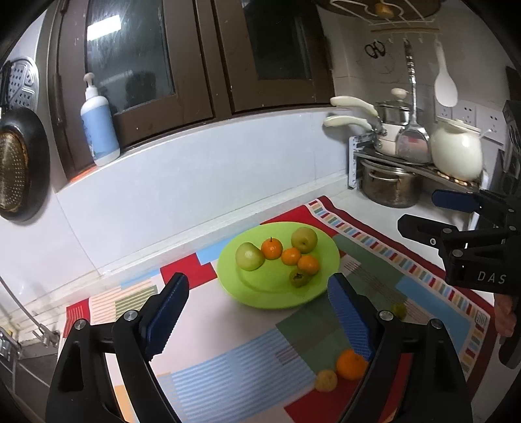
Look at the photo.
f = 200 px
Suppose a drawer is sized exactly for the green apple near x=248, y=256. Could the green plate near x=266, y=287 go in it? no
When sorting by increasing size, is it an error if the green apple comes later than the green plate near x=266, y=287? yes
